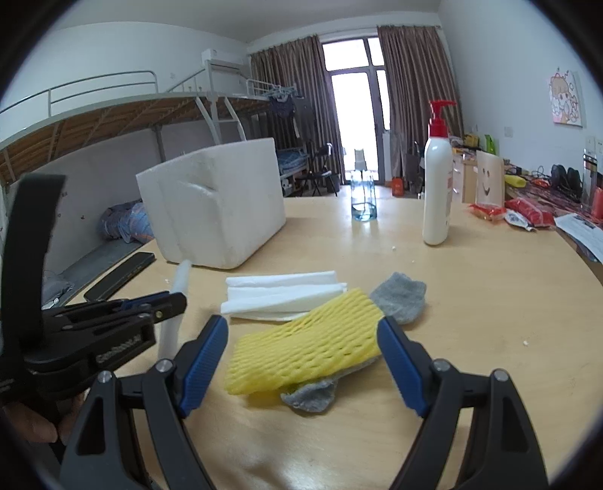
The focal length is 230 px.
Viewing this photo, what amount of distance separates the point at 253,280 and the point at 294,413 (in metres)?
0.14

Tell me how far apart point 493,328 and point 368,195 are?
290 millimetres

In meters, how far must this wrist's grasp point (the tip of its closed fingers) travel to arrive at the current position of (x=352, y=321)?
0.04

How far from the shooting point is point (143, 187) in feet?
0.94

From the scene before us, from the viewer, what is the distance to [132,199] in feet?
6.26

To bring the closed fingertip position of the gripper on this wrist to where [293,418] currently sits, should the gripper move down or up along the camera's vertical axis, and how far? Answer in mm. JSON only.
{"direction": "down", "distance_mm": 69}

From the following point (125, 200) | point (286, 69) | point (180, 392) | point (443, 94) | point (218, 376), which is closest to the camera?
point (180, 392)

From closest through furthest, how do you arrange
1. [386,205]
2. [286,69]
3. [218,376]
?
[218,376] → [386,205] → [286,69]

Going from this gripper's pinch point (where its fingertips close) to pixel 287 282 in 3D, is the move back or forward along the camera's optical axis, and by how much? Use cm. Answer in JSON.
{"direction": "forward", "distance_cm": 9.5}

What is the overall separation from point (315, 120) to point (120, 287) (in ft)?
12.16

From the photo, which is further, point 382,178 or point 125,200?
point 382,178

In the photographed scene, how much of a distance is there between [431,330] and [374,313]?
0.07 m

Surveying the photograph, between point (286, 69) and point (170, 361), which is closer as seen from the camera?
point (170, 361)

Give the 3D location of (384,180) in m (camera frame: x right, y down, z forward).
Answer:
(1.336, -1.226, 3.422)

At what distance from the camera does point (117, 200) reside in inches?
68.58

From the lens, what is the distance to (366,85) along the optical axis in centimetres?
276.5

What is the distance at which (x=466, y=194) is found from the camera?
1.23 meters

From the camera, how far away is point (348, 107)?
121.07 inches

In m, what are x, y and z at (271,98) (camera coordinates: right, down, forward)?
(-0.384, -1.985, 2.400)

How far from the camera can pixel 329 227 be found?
386 mm

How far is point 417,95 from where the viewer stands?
2416mm

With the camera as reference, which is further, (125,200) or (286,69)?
(286,69)

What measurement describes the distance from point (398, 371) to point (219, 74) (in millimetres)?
4016

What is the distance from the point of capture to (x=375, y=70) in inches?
100.89

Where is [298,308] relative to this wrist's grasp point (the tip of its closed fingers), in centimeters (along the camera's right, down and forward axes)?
(-0.4, 0.9, 7.3)

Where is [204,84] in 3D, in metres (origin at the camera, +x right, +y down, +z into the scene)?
(-1.376, -2.444, 2.377)

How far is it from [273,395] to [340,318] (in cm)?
7.3
